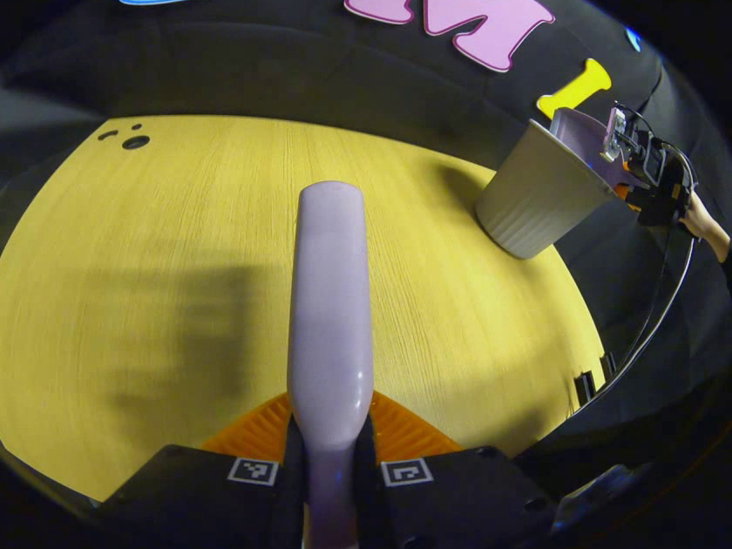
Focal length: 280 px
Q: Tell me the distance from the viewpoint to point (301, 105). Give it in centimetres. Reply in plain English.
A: About 43.6 centimetres from the camera.
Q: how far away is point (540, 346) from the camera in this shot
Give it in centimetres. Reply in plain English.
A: 39.3 centimetres or so.
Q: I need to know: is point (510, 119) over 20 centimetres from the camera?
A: yes
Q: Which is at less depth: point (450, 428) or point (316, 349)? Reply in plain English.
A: Going with point (316, 349).
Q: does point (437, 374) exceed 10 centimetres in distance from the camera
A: yes
